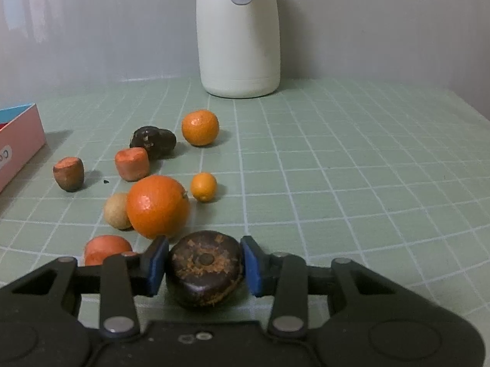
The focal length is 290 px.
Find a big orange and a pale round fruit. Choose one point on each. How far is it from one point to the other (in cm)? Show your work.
Big orange: pixel (156, 203), depth ≈ 16.5 cm
Pale round fruit: pixel (115, 215), depth ≈ 18.5 cm
Offset in the image plane ≈ 3.3 cm
Depth offset = 18.5 - 16.5 = 2.0 cm
Distance = sqrt(offset in the image plane^2 + depth offset^2) = sqrt(3.3^2 + 2.0^2) = 3.9 cm
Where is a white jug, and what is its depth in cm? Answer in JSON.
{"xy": [238, 31], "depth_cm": 35.2}
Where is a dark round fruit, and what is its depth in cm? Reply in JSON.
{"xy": [206, 262], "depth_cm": 12.3}
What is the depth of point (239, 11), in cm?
33.6
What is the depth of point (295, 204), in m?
0.205
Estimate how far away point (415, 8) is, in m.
0.381
